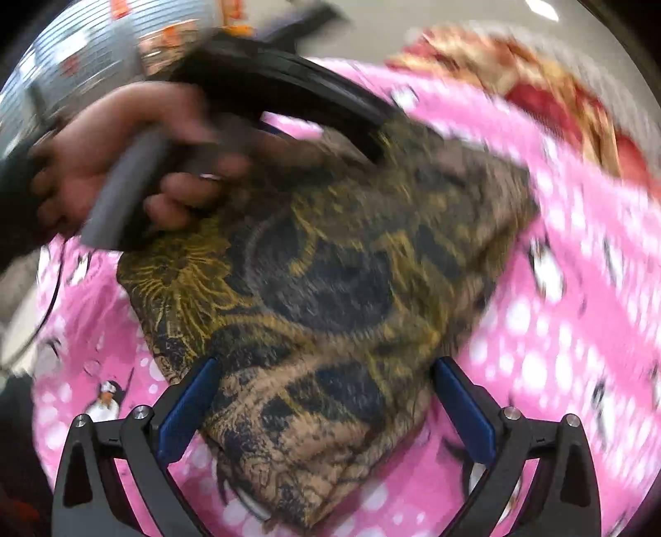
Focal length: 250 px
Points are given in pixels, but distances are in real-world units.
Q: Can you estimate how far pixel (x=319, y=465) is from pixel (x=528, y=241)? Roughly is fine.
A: The distance separating pixel (x=528, y=241) and pixel (x=319, y=465) is roughly 18 centimetres.
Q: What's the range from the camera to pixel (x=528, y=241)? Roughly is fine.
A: The scene depth at pixel (x=528, y=241) is 13 centimetres.
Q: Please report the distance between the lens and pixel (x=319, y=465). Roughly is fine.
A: Pixel (x=319, y=465) is at a depth of 7 centimetres.
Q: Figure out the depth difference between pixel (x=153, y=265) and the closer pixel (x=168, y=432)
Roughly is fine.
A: Pixel (x=153, y=265) is more remote from the camera than pixel (x=168, y=432) by 7 centimetres.
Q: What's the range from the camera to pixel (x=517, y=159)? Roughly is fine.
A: The camera is separated from pixel (x=517, y=159) by 16 centimetres.
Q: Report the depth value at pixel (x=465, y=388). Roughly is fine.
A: Along the camera's viewing axis, pixel (x=465, y=388) is 8 centimetres out.
